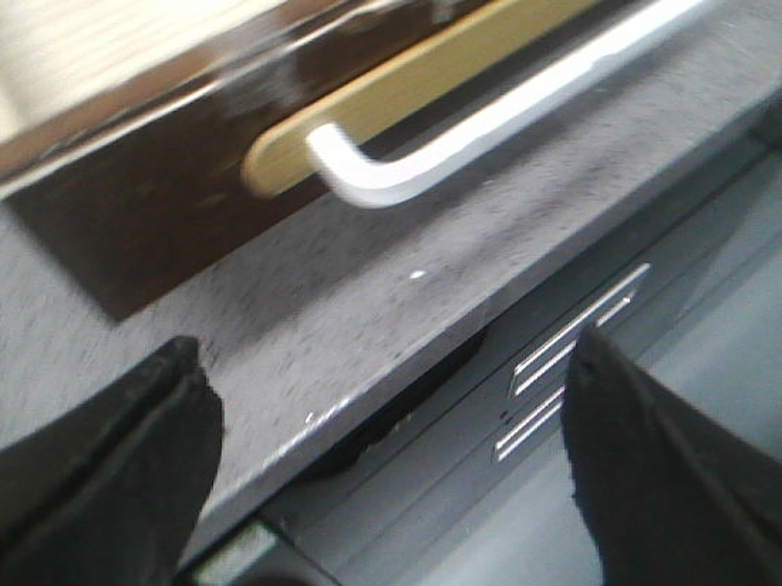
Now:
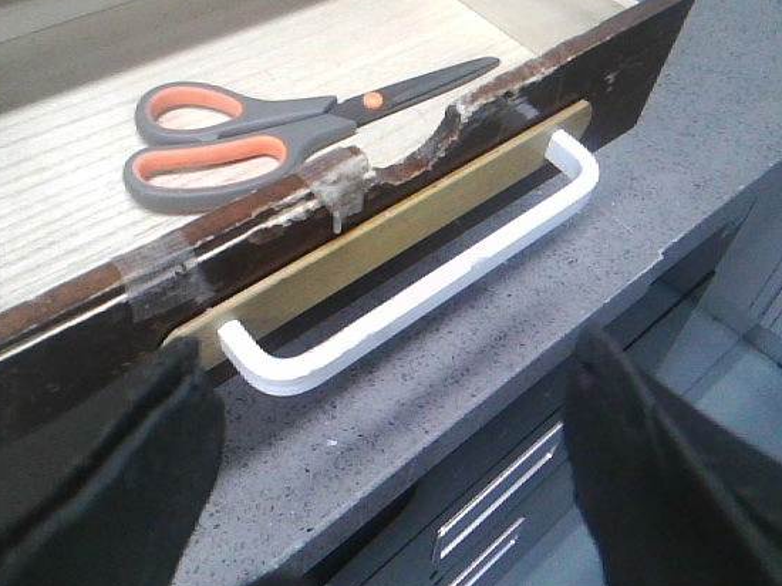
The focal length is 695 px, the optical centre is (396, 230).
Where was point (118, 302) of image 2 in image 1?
[210, 90]
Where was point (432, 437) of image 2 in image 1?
[521, 268]
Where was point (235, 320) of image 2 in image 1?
[328, 124]
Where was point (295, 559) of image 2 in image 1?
[384, 383]
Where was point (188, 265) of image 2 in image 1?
[282, 51]
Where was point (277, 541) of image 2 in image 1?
[367, 365]
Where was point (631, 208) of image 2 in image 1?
[749, 28]
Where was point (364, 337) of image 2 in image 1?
[471, 144]
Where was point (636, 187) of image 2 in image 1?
[755, 4]
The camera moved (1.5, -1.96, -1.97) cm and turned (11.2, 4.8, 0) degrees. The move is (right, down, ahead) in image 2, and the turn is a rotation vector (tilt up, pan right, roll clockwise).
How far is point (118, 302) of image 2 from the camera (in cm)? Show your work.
Same point in image 1: (210, 90)
Lens distortion: small
Corrected for the turn = (210, 90) rotated by (-11.2, -4.8, 0) degrees = (150, 226)
Parallax in y = 226 - 302 = -76 px
Pixels from centre = 226 - 230 = -4 px
Depth = (focal length * move down - pixels from centre * move ahead) / parallax = (695 * (-1.96) - (-4) * (-1.97)) / (-76) = (-1362.2 - 7.88) / (-76) = -1370.08 / (-76) = 18.0 cm
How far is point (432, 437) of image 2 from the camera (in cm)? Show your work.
Same point in image 1: (521, 268)
Lens distortion: small
Corrected for the turn = (521, 268) rotated by (-11.2, -4.8, 0) degrees = (464, 406)
Parallax in x = 464 - 432 = 32 px
Pixels from centre = 464 - 396 = 68 px
Depth = (focal length * move right - pixels from centre * move ahead) / parallax = (695 * 1.5 - 68 * (-1.97)) / 32 = (1042.5 - (-133.96)) / 32 = 1176.46 / 32 = 36.8 cm
